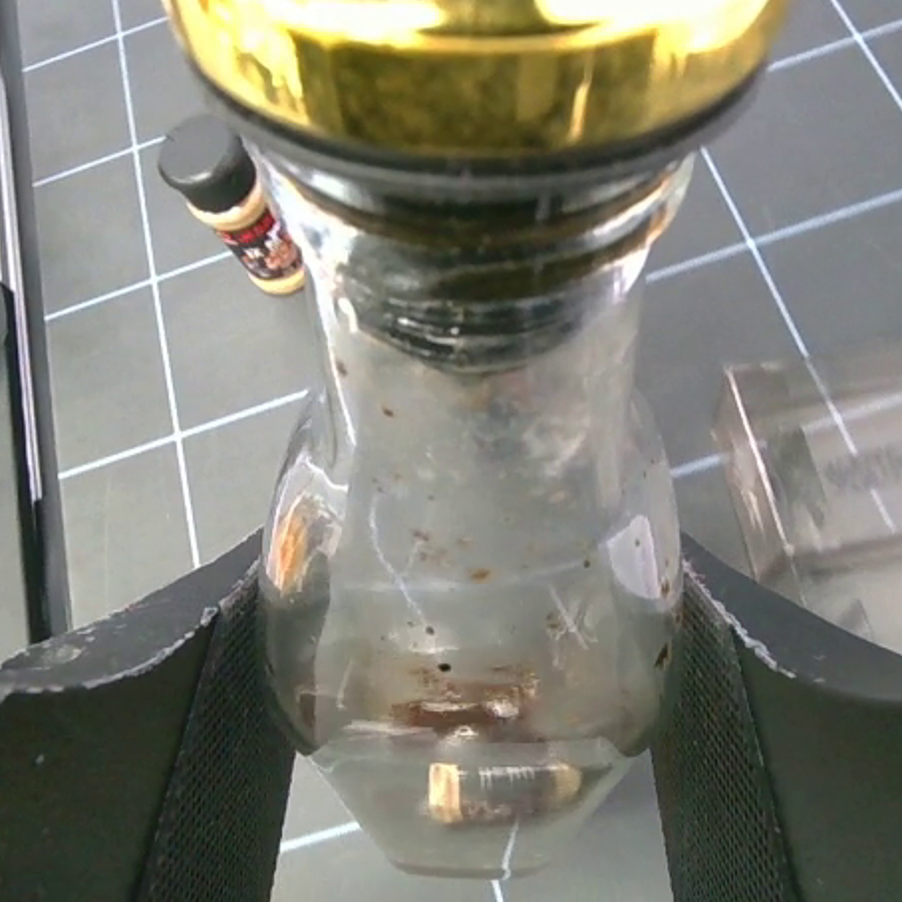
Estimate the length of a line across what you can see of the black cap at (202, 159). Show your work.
Real size ≈ 4.4 cm
Opposite edges: (172, 129), (242, 199)
Size in the image = √((242 - 172)² + (199 - 129)²) = 99 px
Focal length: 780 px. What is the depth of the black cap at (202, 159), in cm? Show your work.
Depth = focal length · real size / size in the image = 780 · 4.4 / 99 = 34.7 cm
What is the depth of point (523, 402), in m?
0.07
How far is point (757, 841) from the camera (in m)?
0.07
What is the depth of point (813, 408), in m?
0.37
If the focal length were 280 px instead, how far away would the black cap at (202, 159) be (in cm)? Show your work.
Depth = focal length · real size / size in the image = 280 · 4.4 / 99 = 12.4 cm
